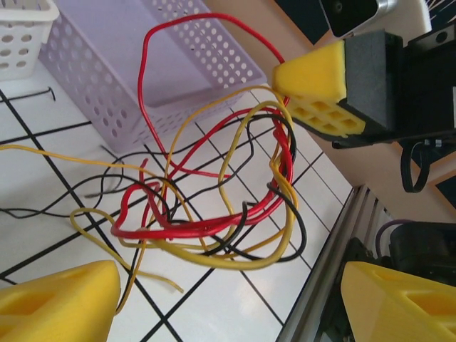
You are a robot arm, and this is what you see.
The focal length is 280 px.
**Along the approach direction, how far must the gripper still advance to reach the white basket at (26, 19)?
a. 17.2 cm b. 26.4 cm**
a

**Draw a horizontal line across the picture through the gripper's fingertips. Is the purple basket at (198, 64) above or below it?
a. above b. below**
a

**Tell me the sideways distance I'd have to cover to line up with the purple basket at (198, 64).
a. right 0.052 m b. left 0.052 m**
b

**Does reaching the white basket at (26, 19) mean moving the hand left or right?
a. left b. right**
a

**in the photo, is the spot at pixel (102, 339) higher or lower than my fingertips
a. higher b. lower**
b

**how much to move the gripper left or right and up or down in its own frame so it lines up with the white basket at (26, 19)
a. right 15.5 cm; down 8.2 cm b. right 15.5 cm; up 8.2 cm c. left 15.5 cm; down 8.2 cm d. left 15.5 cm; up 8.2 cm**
d

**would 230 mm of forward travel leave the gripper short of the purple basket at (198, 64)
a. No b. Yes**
b

